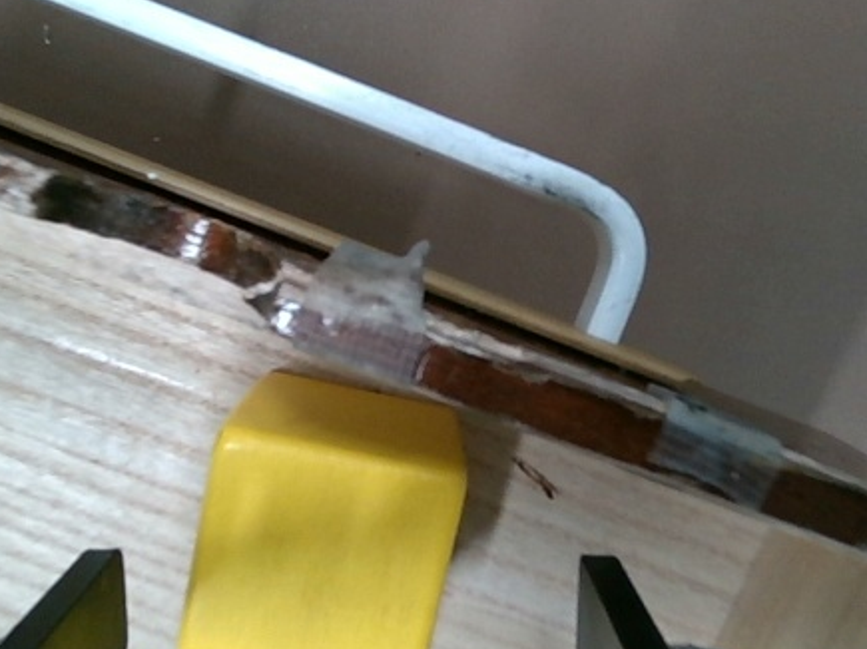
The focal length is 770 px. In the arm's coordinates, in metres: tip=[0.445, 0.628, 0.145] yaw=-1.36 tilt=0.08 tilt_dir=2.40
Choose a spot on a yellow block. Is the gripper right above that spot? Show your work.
Yellow block: at (335, 488)
Where the gripper would land: (358, 574)
Error right in the picture ≈ -0.003 m
Error up in the picture ≈ 0.025 m
Picture right, in the arm's axes = (cos(yaw), sin(yaw)) = (cos(-1.36), sin(-1.36)) = (0.209, -0.978)
Picture up, in the arm's axes = (-sin(yaw), cos(yaw)) = (0.978, 0.209)
Move = error right · picture right + error up · picture up = -0.003 · (0.209, -0.978) + 0.025 · (0.978, 0.209) = (0.024, 0.008) m
Target = tip + move = (0.445, 0.628) + (0.024, 0.008) = (0.469, 0.636) m
Length of the move = √(0.024² + 0.008²) = 0.025 m
Lined up (within 0.02 m)? 0.025 ≥ 0.02, so no
